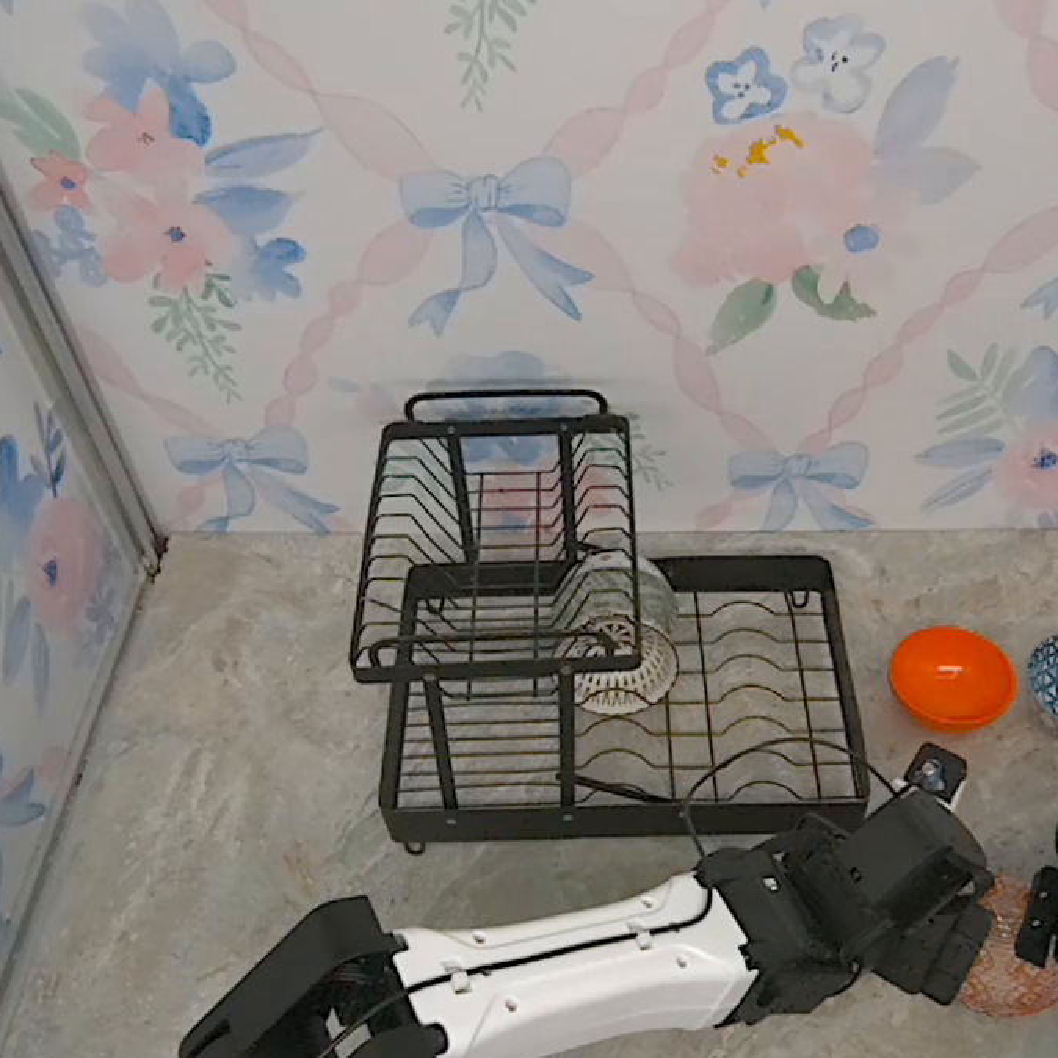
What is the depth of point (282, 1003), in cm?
47.9
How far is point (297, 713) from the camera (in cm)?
108.9
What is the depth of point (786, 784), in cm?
102.6
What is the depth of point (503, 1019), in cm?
48.5
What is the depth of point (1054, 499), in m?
1.222
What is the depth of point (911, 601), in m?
1.178
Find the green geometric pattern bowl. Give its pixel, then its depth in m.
(649, 593), 1.096 m
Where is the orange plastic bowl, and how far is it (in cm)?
(942, 679), 108.0 cm
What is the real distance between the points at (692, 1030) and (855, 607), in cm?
67.5
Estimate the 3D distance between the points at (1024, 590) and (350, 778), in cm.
68.9
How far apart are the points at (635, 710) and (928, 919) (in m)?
0.473
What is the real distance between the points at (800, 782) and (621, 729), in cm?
16.9
